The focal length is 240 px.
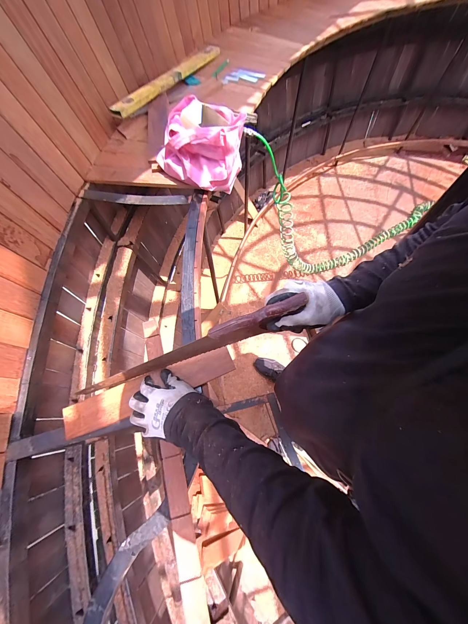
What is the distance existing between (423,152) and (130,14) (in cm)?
232.9

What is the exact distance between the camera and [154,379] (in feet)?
1.53

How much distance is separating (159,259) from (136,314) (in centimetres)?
31.4

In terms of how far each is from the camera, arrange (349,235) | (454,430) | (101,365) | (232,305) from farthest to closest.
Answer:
(349,235) > (232,305) > (101,365) > (454,430)

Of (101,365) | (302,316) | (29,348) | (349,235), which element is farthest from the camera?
(349,235)

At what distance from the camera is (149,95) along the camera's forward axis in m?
0.79

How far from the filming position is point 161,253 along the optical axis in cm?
118.2

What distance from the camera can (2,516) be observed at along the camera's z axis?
415 millimetres

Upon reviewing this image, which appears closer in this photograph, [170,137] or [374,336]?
[374,336]

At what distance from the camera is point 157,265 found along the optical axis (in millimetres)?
1163

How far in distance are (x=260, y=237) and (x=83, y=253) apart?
1.15 metres

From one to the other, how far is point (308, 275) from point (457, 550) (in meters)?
1.48

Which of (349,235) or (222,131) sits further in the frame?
(349,235)

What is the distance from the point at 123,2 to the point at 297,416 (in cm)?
130.0

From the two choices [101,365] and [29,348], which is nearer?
[29,348]

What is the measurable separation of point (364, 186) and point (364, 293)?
197.4 cm

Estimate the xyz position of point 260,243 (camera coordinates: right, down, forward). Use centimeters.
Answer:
(18.1, -46.7, 162.3)

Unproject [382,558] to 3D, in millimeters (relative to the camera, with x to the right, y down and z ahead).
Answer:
(102, 169, 164)

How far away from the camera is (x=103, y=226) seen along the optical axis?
0.84 metres

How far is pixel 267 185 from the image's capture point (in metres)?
1.83

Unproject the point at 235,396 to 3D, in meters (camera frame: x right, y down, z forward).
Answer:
(0.008, 0.435, 1.230)

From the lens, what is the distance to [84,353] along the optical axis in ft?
2.36

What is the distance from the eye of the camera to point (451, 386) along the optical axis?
15.7 centimetres
